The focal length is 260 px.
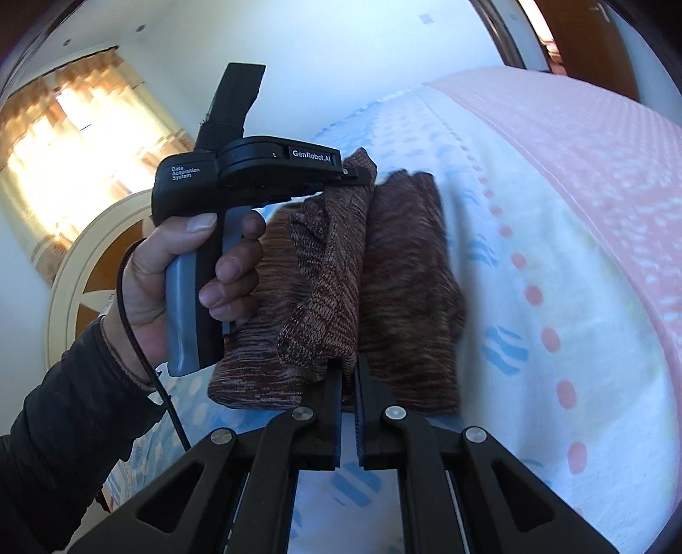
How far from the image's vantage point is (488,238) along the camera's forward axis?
17.5 centimetres

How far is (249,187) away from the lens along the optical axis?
12.9cm

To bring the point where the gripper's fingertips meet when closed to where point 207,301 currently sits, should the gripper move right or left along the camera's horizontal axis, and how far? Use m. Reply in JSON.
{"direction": "left", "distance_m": 0.083}

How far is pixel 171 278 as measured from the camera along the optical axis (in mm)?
134

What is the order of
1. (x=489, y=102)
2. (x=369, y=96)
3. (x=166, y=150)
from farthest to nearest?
(x=369, y=96), (x=166, y=150), (x=489, y=102)

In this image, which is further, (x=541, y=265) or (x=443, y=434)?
(x=541, y=265)

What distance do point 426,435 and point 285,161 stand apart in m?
0.134

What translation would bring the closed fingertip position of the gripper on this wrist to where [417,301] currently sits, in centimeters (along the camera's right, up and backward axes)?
(4.2, 3.2, -1.9)

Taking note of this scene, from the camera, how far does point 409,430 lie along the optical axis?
0.068 metres

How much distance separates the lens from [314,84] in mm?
1272

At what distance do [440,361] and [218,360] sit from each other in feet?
0.454

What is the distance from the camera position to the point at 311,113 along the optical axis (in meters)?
1.397

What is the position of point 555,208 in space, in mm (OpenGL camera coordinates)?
(169, 68, -150)

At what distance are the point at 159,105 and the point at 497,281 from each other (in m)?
2.230

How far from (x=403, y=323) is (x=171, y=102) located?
86.27 inches

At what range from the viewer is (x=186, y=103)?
126.7cm

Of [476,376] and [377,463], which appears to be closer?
[377,463]

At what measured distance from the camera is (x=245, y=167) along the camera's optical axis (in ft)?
0.369

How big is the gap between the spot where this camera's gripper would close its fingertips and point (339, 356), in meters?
0.016

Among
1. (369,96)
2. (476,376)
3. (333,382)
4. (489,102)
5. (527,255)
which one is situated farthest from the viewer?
(369,96)

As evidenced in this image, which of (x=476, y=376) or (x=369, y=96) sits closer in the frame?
(x=476, y=376)

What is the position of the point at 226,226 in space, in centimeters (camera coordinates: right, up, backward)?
(-7.4, 4.3, -14.9)

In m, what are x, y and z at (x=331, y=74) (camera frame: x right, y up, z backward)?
(-0.080, 1.412, -1.247)

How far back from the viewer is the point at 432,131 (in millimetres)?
384

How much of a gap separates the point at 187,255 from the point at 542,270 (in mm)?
219

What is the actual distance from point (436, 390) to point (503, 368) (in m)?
0.039

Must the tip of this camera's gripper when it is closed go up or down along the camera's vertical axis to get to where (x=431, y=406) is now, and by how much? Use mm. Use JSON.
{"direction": "down", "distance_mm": 20}
